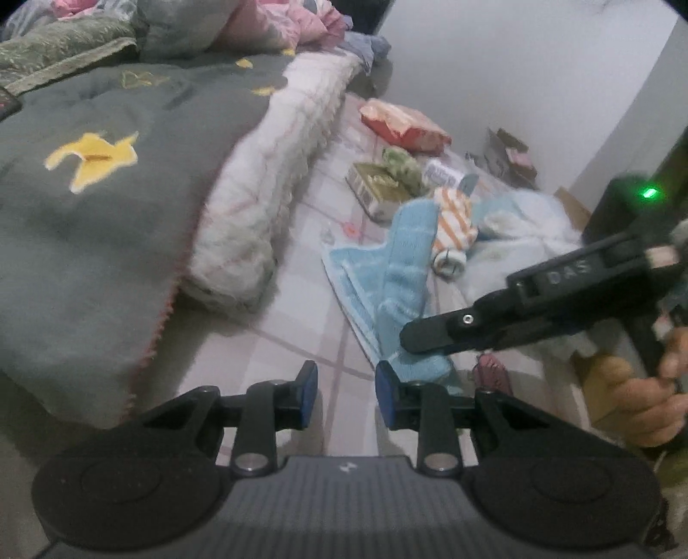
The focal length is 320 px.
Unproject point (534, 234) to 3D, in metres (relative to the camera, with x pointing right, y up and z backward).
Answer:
(0.196, 0.062, -0.294)

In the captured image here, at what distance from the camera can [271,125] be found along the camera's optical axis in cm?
23.7

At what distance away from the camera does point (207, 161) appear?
16.5cm

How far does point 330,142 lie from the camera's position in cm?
40.2

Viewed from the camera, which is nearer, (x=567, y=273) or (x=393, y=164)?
(x=567, y=273)

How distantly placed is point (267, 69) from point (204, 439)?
1.941 feet

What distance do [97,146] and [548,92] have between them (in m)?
2.36

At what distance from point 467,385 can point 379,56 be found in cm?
185.3

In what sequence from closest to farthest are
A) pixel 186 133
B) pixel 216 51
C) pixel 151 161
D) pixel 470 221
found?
pixel 151 161
pixel 186 133
pixel 470 221
pixel 216 51

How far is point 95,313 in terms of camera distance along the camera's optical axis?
0.348ft

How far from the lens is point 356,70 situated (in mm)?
988

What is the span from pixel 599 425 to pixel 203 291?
0.40 m

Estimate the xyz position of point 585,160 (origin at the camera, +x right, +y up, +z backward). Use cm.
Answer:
(133.5, 74.9, -132.5)

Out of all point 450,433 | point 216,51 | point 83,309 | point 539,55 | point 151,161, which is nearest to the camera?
point 450,433

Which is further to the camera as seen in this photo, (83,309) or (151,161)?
(151,161)

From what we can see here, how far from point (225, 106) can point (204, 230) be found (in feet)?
0.52

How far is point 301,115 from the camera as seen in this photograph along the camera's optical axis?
288 millimetres

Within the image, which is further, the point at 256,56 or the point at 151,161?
the point at 256,56

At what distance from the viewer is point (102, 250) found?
0.378 feet

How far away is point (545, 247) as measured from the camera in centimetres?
28.6

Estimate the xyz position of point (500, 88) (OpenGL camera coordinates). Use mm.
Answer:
(971, 1307, -1574)

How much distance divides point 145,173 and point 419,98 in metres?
2.05

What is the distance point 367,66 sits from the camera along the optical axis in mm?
1194
